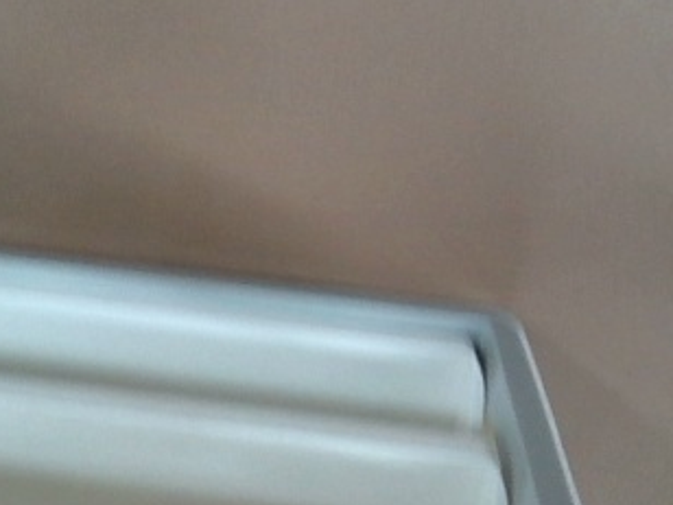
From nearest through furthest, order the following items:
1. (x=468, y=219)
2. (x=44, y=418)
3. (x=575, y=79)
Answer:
(x=44, y=418), (x=575, y=79), (x=468, y=219)

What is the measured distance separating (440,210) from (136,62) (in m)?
0.120

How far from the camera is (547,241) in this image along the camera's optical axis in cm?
31.8

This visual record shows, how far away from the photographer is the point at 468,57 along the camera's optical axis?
0.968ft

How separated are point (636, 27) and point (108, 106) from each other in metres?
0.182

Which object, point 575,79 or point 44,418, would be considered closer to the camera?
point 44,418

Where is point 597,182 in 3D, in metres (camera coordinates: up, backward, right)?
(0.024, -0.308, 0.092)

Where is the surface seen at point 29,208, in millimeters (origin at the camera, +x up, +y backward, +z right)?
(17, -328, -120)

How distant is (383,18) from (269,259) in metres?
0.097

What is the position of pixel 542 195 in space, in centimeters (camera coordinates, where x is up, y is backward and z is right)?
(1.9, -31.1, 7.4)

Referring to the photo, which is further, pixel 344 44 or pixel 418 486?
pixel 344 44

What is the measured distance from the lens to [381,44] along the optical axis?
29.6 cm

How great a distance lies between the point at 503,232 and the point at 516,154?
0.030m

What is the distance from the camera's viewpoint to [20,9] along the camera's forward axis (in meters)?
0.299

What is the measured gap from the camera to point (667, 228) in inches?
12.31

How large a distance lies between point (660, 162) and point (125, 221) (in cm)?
19.6

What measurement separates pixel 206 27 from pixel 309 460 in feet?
0.492

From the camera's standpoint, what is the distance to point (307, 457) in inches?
10.37

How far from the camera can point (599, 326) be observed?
1.081ft

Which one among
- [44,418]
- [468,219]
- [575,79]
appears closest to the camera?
[44,418]

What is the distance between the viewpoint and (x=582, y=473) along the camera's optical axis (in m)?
0.355

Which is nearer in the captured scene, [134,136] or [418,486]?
[418,486]

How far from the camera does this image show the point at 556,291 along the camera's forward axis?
12.81 inches
